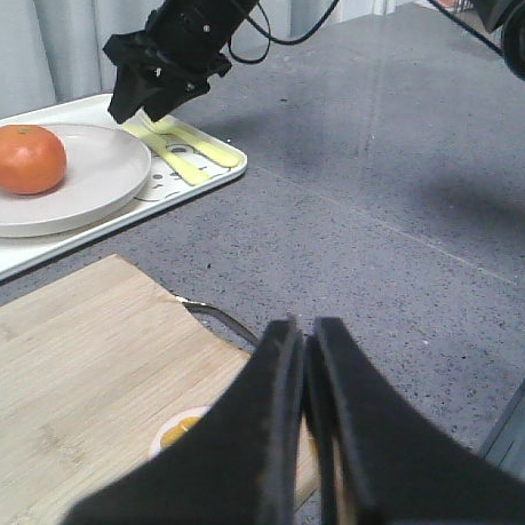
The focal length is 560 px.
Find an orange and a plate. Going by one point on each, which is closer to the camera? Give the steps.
Orange: pixel (23, 159), depth ~ 49.4 cm
Plate: pixel (110, 176), depth ~ 57.1 cm
Comparison: 49.4 < 57.1
Closer to the camera: orange
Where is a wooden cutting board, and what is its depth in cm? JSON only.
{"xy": [40, 388], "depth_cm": 33.7}
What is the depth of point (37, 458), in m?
0.301
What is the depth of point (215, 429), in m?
0.076
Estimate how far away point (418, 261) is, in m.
0.485
